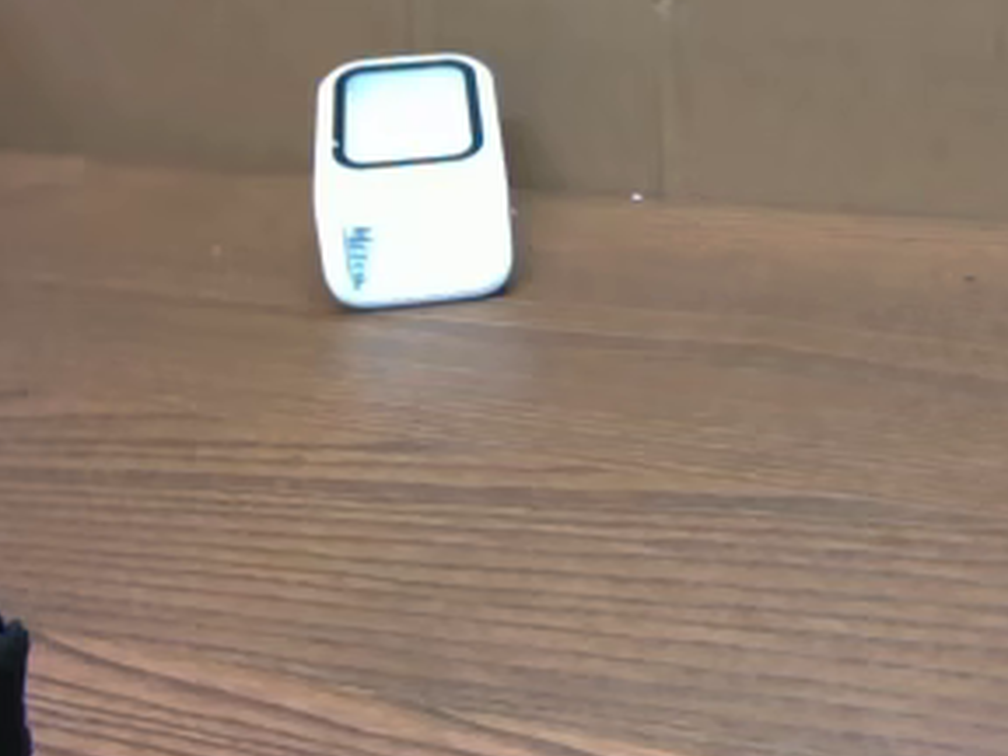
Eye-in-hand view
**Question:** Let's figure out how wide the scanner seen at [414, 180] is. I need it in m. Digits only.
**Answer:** 0.089

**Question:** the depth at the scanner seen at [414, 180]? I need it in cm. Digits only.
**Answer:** 53.1

